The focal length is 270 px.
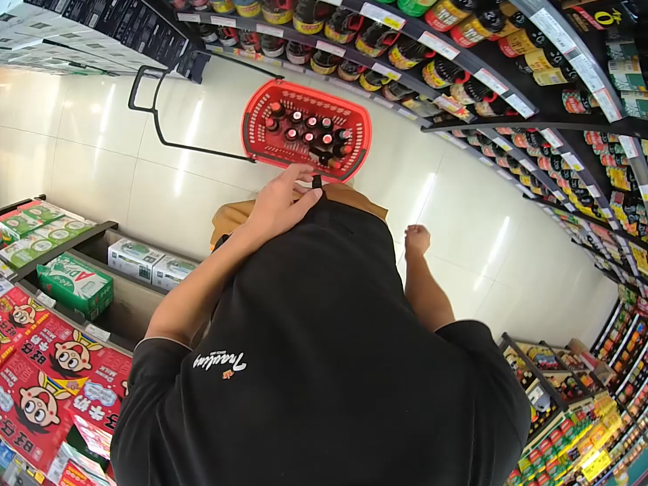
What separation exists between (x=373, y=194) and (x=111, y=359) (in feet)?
4.063

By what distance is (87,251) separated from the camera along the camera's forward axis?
931 mm

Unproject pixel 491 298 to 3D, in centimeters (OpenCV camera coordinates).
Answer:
(116.1, 37.6, 159.6)

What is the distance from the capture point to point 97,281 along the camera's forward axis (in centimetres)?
76.2

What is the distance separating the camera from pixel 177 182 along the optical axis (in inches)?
47.46

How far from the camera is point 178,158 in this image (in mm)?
1157

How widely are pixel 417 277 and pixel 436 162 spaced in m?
1.030

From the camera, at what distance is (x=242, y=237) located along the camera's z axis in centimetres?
39.2

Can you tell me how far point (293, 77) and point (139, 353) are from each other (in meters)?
1.227

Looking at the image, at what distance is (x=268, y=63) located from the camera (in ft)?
3.214

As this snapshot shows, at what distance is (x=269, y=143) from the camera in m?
1.151

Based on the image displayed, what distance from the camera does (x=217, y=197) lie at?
4.185 ft

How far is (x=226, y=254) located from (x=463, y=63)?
0.651m

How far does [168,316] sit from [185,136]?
118.0 cm

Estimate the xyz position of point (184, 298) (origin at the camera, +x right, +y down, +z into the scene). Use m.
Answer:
(-0.197, 0.079, 0.345)

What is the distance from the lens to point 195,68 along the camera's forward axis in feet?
3.050

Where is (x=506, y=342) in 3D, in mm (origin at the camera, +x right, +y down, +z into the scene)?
(1396, 743, 1627)

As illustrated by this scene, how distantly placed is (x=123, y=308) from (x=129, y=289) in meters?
0.088
